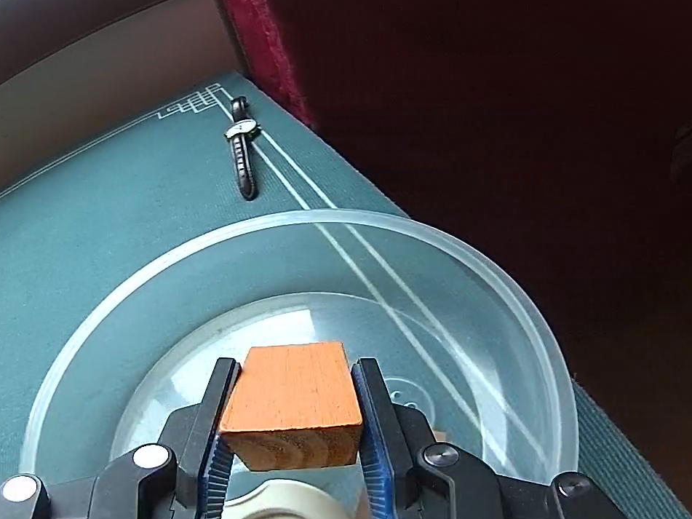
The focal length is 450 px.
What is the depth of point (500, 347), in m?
0.17
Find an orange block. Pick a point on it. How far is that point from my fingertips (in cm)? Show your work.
Where the fingertips would meet: pixel (304, 378), depth ~ 12.9 cm
Orange block: pixel (291, 410), depth ~ 9.6 cm
Ahead = object depth - fingertip depth = 9.6 - 12.9 = -3.3 cm
Right of the fingertips ~ -0.3 cm
Down from the fingertips ~ -0.2 cm
Total distance = sqrt(ahead**2 + right**2 + down**2) = sqrt((-3.3)**2 + (-0.3)**2 + (-0.2)**2) = 3.3 cm
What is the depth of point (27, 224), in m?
0.40
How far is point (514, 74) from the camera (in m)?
0.44
